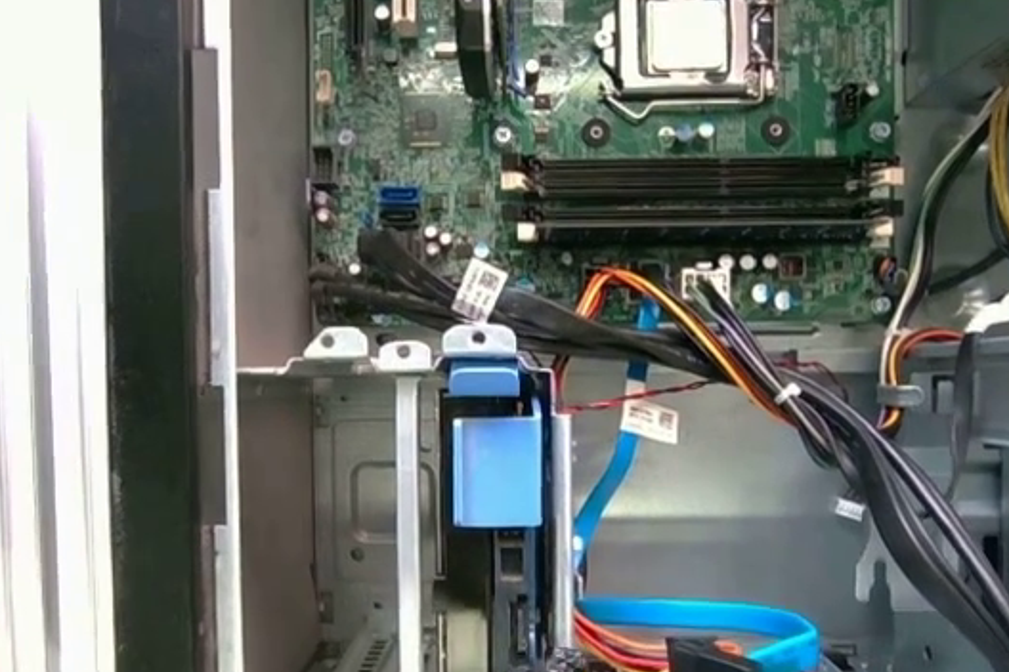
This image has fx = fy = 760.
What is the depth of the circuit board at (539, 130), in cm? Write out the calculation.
Real size ~ 24.0 cm
Endpoints: (314, 130), (893, 130)
Size in the image = 893 - 314 = 579 px
Depth = focal length * real size / size in the image = 760 * 24.0 / 579 = 31.5 cm
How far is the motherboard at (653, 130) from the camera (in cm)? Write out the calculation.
Real size ~ 24.0 cm
Endpoints: (314, 130), (893, 130)
Size in the image = 893 - 314 = 579 px
Depth = focal length * real size / size in the image = 760 * 24.0 / 579 = 31.5 cm
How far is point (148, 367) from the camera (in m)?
0.164
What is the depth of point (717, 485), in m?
0.337
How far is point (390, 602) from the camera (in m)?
0.336
